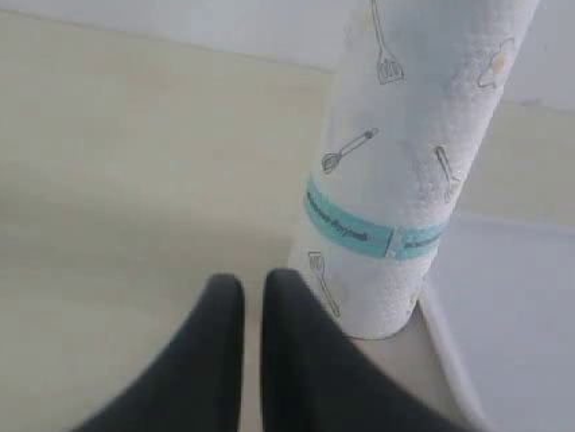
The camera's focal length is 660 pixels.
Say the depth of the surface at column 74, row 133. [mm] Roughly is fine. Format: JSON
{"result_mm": 489}

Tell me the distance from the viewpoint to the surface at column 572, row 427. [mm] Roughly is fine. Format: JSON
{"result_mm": 364}

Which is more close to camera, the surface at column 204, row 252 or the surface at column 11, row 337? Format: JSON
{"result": "surface at column 11, row 337"}

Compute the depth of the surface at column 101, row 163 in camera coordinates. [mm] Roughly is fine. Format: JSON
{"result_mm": 466}

